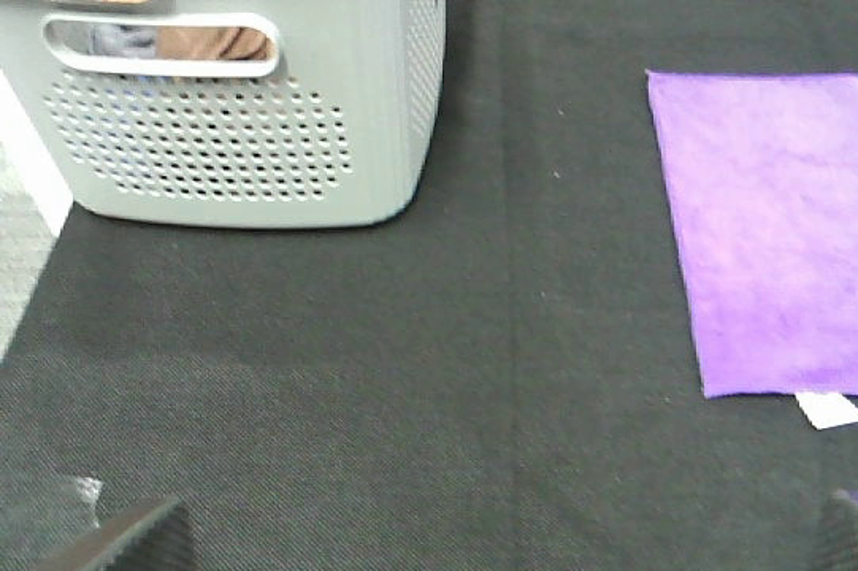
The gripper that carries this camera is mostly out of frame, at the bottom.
> How far from the tips of my gripper is the purple cloth at pixel column 844, row 202? (in metres) Just the number.
0.382
> How far from the tips of my gripper is the tag at pixel column 830, row 411? (in metres) Just the number.
0.272
